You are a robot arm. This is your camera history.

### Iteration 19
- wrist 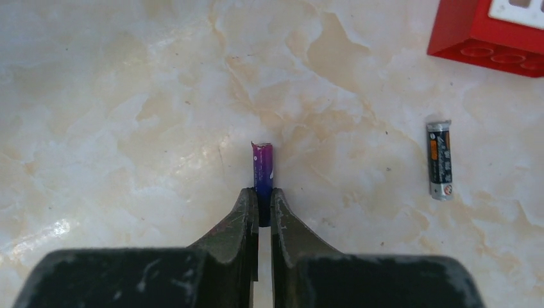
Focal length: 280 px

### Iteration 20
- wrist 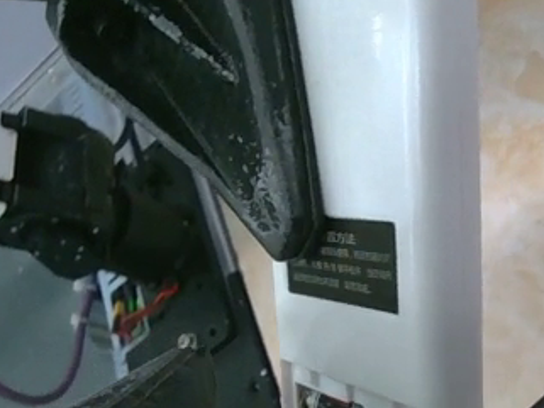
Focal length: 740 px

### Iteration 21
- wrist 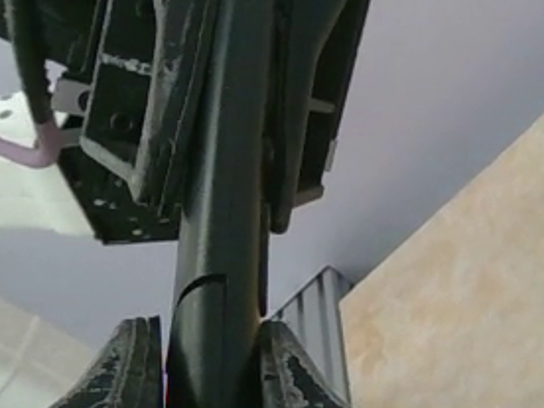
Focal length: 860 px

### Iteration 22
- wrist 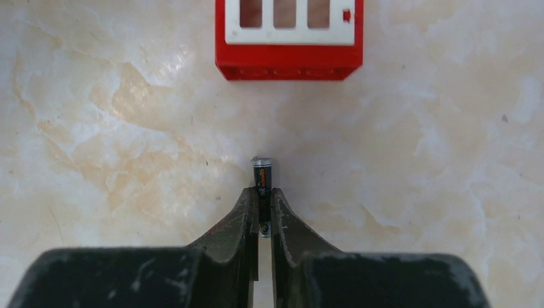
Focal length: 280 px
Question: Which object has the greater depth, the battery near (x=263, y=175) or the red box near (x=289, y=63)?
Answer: battery

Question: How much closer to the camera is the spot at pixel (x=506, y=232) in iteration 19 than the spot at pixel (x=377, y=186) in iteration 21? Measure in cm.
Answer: 65.2

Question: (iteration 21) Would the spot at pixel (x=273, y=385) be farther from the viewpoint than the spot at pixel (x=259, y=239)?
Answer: No

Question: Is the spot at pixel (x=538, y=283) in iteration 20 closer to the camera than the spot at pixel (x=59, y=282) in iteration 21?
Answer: Yes

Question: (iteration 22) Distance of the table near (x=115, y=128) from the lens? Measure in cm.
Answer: 15.1

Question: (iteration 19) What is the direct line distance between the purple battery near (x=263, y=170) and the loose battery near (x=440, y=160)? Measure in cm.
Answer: 9.4

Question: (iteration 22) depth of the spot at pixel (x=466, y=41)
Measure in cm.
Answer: 15.0

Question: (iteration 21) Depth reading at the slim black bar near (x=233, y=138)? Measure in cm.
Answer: 15.3

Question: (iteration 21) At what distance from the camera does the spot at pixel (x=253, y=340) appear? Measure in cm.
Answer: 12.7

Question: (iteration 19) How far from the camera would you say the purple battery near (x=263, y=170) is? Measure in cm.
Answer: 14.3

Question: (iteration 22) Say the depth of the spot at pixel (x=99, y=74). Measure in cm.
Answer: 14.9

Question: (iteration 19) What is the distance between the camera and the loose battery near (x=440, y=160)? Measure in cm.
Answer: 14.6

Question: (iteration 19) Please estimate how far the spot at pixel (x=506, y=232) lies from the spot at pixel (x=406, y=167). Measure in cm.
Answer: 7.5

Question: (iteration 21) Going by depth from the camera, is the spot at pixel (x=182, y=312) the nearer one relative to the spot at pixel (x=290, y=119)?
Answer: Yes

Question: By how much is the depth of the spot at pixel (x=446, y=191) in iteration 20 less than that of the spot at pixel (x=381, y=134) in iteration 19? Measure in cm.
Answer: 2.8

